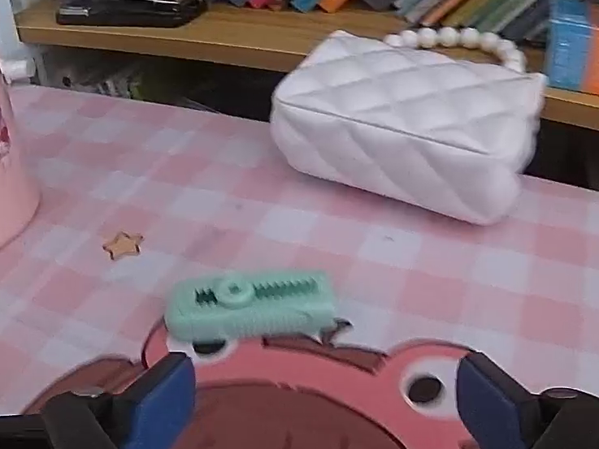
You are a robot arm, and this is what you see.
Okay, and how long is the white quilted purse at (x=436, y=132)? (in m)
Answer:
0.123 meters
